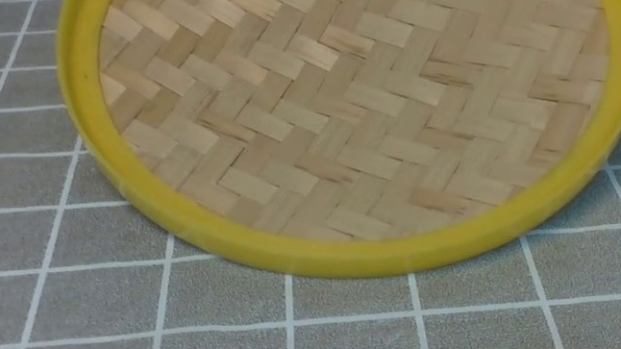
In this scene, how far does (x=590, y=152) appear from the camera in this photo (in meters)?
0.349

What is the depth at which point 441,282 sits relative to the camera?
327 millimetres

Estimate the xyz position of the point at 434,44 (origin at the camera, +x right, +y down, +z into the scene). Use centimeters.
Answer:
(5.7, -6.0, 40.6)

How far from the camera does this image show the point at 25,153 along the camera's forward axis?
1.324 feet

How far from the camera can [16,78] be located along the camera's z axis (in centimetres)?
45.4

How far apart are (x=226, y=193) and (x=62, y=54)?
0.291ft

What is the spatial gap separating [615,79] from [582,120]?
25 mm

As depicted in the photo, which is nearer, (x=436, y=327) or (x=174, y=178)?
(x=436, y=327)

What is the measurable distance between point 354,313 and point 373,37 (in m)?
0.149

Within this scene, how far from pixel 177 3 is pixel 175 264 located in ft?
0.413

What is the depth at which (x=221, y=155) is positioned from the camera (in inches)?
14.33

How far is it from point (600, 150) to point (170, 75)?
18.3cm

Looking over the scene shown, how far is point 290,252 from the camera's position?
329mm

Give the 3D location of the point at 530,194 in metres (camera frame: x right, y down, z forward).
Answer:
(0.087, 0.008, 0.340)

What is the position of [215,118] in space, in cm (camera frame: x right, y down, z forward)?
(-4.0, -2.3, 37.3)

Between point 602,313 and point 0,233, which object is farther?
point 0,233

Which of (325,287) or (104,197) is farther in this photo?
(104,197)

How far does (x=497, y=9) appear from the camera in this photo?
41.0 cm

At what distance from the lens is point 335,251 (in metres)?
0.328

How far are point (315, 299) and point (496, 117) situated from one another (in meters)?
0.121

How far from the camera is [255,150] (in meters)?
0.367
